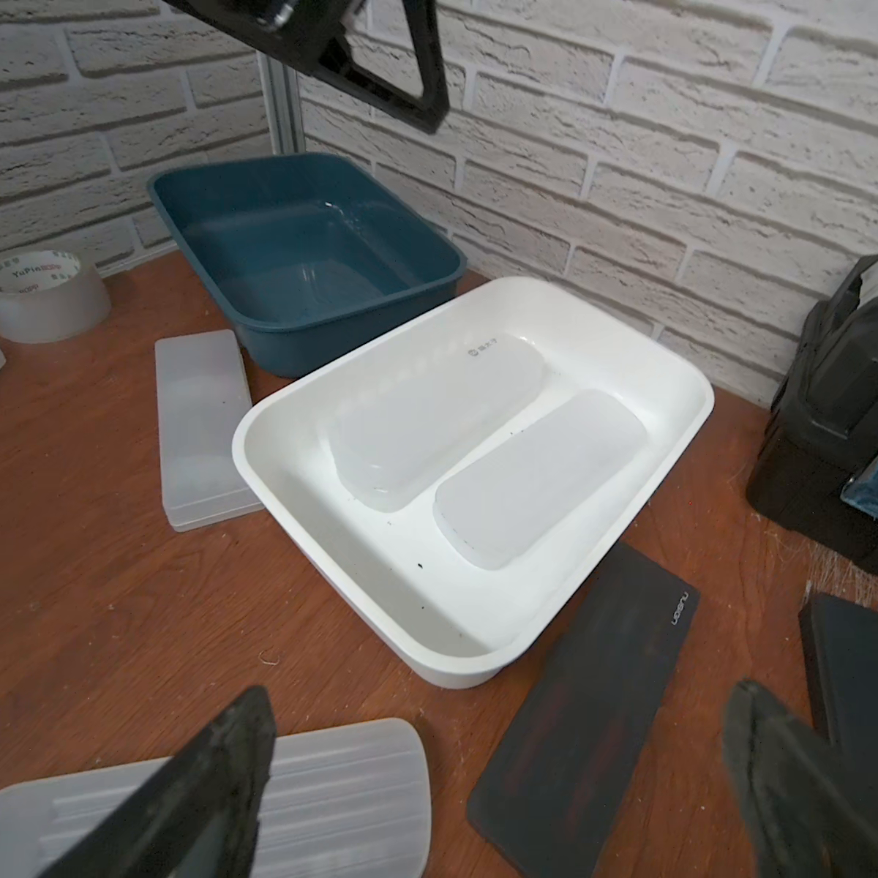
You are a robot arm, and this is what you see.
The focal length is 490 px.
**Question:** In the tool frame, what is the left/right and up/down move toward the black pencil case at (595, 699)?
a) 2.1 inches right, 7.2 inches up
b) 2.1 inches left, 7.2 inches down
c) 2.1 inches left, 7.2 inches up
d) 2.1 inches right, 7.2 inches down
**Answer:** d)

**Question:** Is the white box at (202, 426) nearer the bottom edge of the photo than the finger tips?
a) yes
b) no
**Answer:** b)

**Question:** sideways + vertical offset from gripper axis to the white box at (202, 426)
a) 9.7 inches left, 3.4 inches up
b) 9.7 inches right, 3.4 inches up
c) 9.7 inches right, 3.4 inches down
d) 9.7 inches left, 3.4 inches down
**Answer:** d)

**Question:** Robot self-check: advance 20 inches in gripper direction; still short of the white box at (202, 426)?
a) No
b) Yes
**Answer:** a)

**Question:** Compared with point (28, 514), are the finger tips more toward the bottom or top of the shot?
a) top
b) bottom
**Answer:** b)

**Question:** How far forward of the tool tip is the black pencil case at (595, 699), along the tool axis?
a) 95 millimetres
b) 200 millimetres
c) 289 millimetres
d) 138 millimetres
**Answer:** d)

